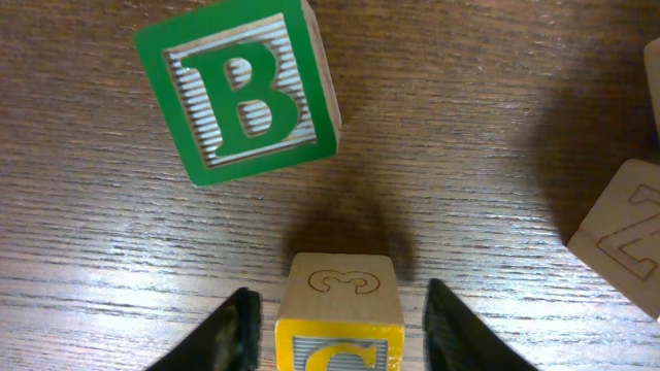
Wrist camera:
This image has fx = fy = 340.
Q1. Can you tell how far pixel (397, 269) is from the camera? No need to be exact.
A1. approx. 10 cm

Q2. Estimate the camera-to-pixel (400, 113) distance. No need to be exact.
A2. approx. 9 cm

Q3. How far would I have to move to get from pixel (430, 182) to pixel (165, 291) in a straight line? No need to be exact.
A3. approx. 9 cm

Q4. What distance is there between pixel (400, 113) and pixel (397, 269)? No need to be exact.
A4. approx. 5 cm

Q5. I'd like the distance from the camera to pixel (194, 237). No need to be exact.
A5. approx. 11 cm

